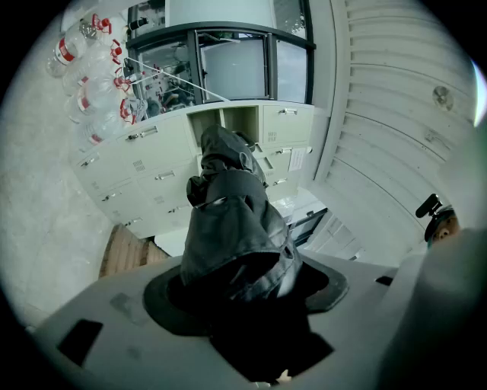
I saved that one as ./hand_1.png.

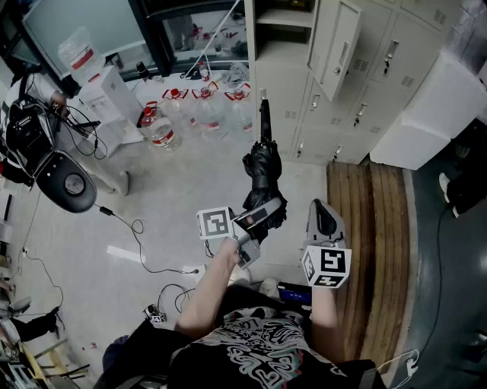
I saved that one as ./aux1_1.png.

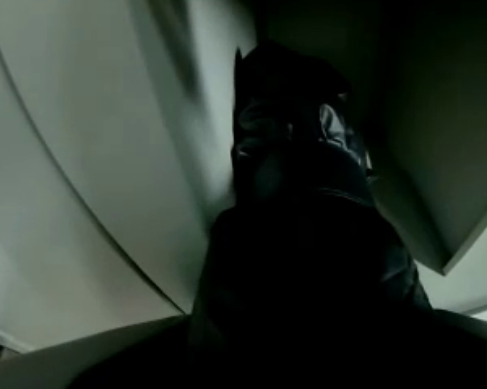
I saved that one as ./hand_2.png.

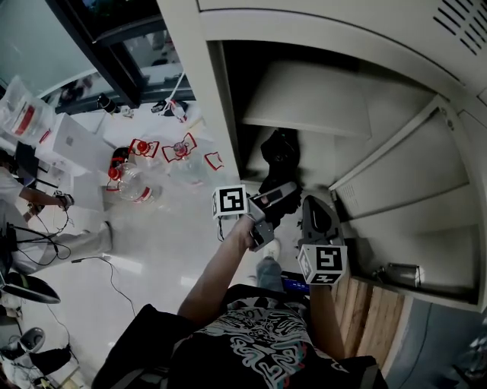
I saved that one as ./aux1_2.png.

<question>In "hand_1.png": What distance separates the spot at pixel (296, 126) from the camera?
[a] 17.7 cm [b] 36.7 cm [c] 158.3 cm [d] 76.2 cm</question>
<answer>[d] 76.2 cm</answer>
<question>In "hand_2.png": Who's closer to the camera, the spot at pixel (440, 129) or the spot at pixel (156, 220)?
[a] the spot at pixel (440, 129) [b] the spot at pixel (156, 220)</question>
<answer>[b] the spot at pixel (156, 220)</answer>
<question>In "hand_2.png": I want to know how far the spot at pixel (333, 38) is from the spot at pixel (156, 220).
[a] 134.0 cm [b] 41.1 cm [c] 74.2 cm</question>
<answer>[b] 41.1 cm</answer>
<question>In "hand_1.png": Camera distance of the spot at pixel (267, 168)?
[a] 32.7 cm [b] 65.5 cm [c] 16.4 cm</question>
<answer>[b] 65.5 cm</answer>
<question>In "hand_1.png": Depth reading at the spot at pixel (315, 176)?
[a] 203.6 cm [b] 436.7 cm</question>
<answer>[a] 203.6 cm</answer>
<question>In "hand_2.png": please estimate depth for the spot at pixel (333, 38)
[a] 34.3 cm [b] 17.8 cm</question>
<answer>[a] 34.3 cm</answer>
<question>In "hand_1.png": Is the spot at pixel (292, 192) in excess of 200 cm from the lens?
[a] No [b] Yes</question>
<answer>[a] No</answer>
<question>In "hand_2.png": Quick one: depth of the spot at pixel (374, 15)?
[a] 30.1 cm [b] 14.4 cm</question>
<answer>[a] 30.1 cm</answer>
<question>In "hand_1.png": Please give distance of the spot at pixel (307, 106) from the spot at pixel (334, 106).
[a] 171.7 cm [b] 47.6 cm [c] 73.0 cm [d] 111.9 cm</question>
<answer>[d] 111.9 cm</answer>
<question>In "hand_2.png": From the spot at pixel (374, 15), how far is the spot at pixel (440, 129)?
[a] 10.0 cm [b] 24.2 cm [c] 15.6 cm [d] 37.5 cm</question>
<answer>[b] 24.2 cm</answer>
